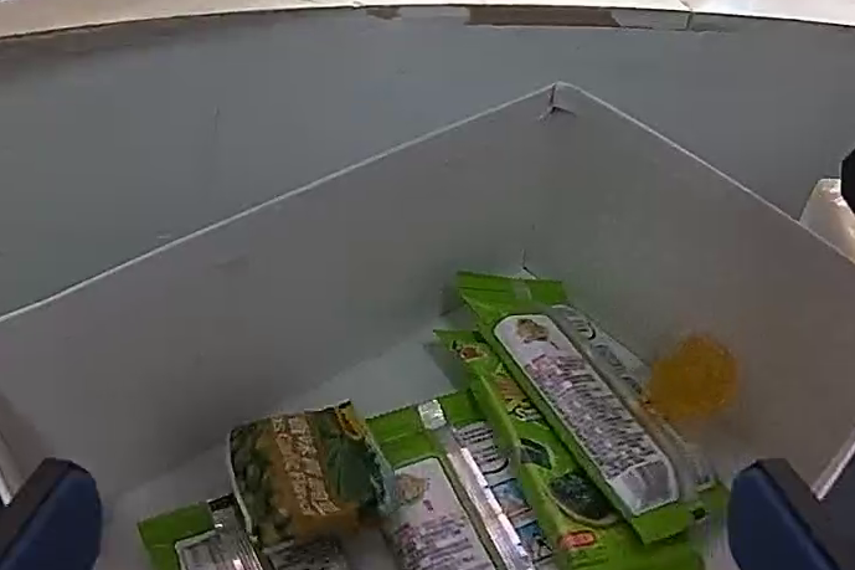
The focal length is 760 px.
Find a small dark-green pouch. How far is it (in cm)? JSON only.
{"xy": [310, 473], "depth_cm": 28.2}
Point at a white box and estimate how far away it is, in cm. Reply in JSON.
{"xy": [137, 312], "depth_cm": 25.2}
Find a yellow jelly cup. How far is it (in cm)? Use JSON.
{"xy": [695, 374], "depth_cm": 33.7}
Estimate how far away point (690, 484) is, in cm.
30.0
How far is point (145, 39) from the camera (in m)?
0.37
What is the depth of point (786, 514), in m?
0.09
